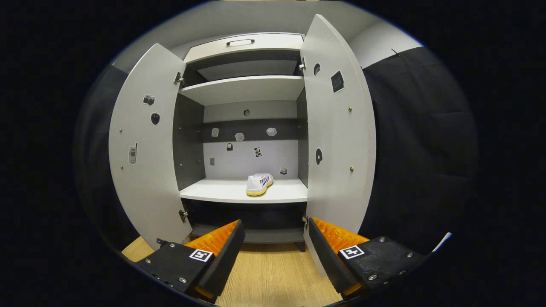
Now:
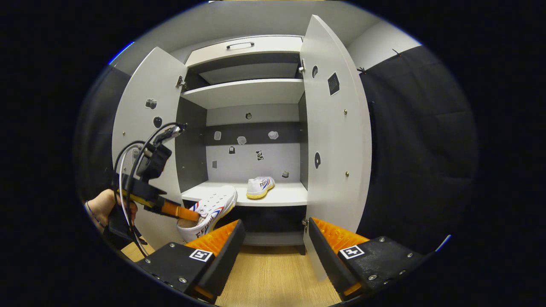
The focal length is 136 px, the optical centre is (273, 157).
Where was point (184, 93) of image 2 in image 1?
[181, 89]
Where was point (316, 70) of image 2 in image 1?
[318, 68]
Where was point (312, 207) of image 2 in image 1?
[312, 204]
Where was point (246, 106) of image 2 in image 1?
[244, 102]
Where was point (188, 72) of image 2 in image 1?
[187, 68]
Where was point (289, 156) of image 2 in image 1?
[287, 153]
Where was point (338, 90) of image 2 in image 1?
[342, 88]
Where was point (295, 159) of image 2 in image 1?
[294, 156]
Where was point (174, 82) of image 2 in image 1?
[172, 78]
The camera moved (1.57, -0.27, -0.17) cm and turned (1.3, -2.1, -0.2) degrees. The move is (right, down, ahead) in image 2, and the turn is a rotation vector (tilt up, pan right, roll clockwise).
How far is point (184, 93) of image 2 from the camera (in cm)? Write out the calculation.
In image 1: (181, 89)
Lens distortion: too large to triangulate
Depth ≈ 40.2 cm
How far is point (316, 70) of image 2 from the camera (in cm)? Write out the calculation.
In image 1: (318, 68)
Lens distortion: too large to triangulate
Depth ≈ 25.2 cm
